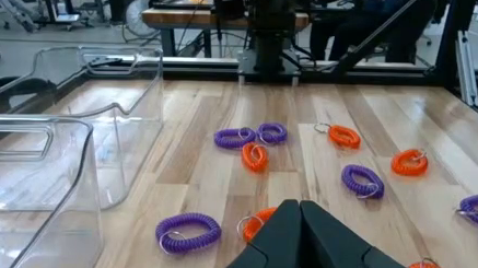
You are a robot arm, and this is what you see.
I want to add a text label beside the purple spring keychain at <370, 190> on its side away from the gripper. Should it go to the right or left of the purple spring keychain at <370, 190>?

right

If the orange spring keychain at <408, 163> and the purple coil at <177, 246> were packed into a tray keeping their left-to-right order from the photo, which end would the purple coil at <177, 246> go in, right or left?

left

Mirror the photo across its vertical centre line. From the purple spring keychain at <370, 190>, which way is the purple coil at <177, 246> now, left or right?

right

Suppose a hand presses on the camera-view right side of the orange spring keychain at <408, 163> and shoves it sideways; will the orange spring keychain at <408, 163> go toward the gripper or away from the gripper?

toward the gripper

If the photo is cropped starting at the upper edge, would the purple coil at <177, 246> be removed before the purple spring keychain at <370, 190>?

no

